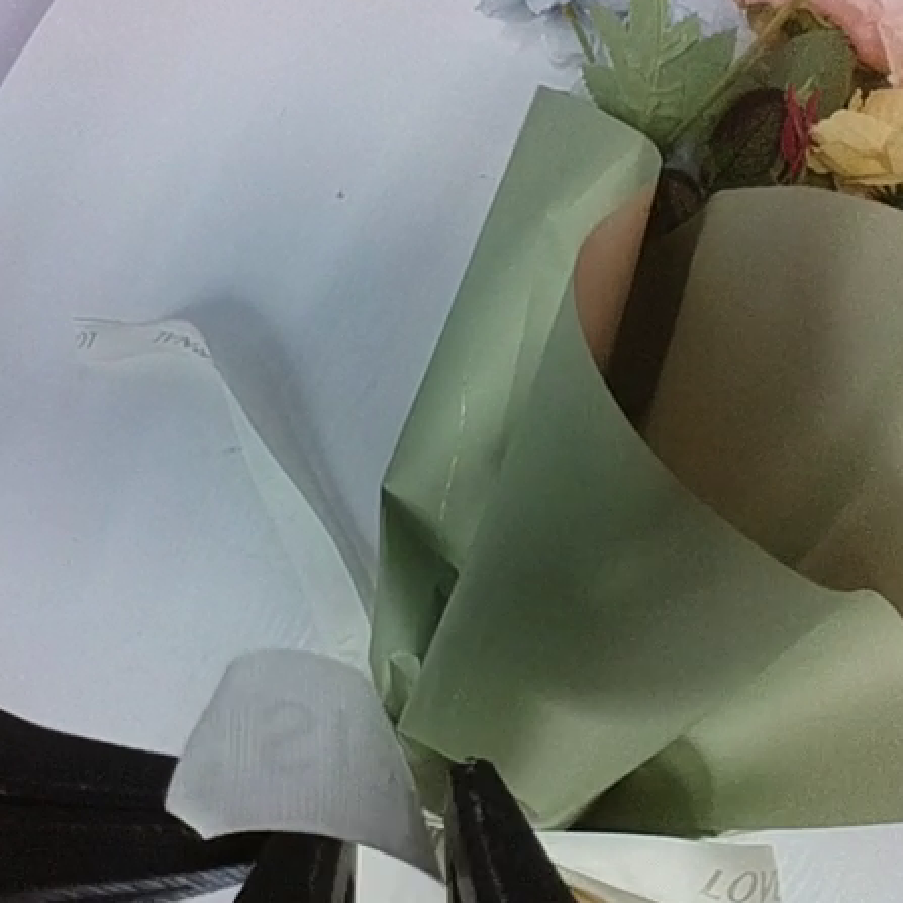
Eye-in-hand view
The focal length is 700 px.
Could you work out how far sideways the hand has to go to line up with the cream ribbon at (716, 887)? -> Right 7.7 cm
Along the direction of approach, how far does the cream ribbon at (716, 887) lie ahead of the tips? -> Approximately 1.1 cm
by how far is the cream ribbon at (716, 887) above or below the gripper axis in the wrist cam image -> Down 7.4 cm
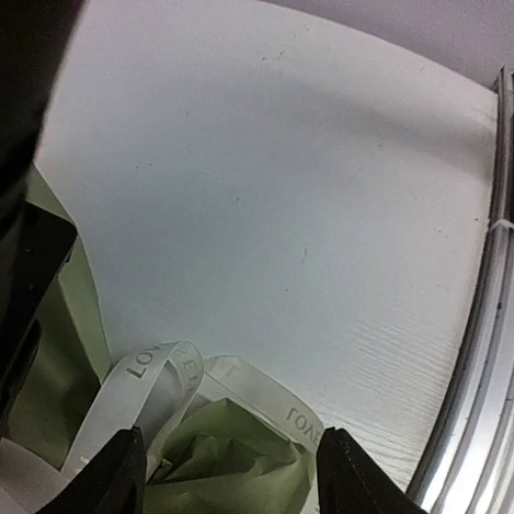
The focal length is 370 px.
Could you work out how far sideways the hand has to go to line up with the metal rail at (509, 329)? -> Right 22.4 cm
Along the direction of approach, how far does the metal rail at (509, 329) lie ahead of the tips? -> Approximately 13.6 cm
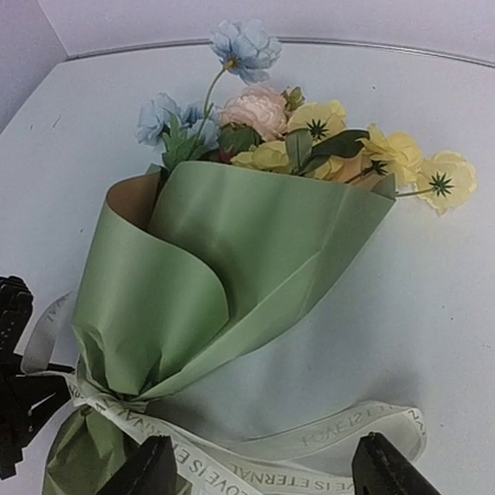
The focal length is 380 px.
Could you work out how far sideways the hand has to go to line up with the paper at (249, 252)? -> Left 1.1 cm
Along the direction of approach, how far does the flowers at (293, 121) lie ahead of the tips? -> Approximately 32.2 cm
